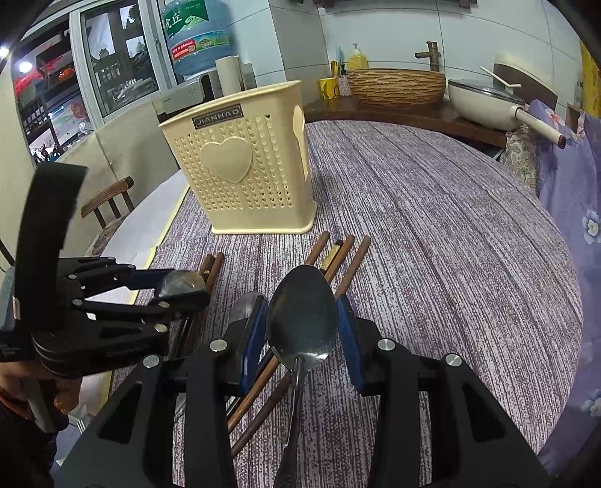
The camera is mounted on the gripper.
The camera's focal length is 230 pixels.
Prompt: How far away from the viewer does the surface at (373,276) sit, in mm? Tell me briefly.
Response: The camera sees the surface at (373,276) at a depth of 198 mm.

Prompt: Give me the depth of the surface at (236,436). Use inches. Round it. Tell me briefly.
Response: From the lens, the surface at (236,436) is about 4 in away.

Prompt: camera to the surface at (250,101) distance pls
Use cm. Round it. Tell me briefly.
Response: The surface at (250,101) is at a depth of 16 cm.

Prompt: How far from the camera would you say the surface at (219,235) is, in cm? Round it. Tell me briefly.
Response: Seen from the camera, the surface at (219,235) lies at a depth of 28 cm.

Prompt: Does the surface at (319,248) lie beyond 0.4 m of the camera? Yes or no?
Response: No.

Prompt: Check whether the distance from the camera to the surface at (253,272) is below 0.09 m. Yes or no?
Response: No.

